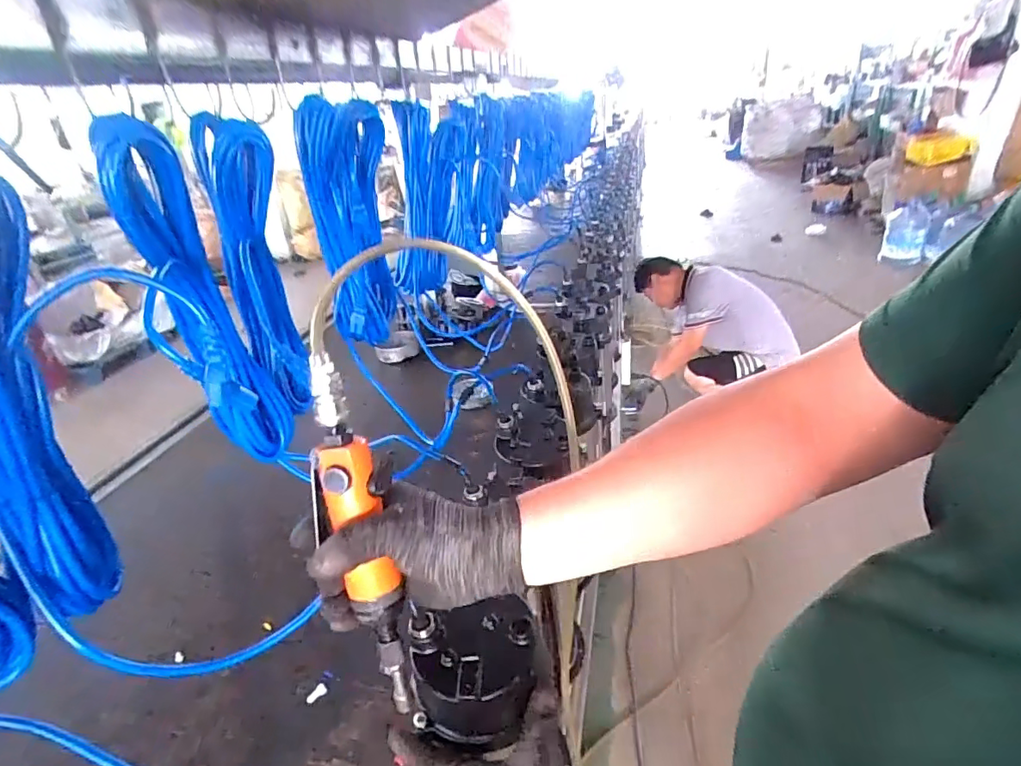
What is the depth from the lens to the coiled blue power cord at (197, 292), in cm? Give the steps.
Opposite edges: (105, 115), (263, 460)
True size across the view ≈ 39.1 cm
Size in pixels = sqrt((263 - 105)^2 + (460 - 115)^2) = 379 px
Focal length ≈ 520 px
Distance from the camera = focal length * true size / size in pixels = 520 * 39.1 / 379 = 53.6 cm
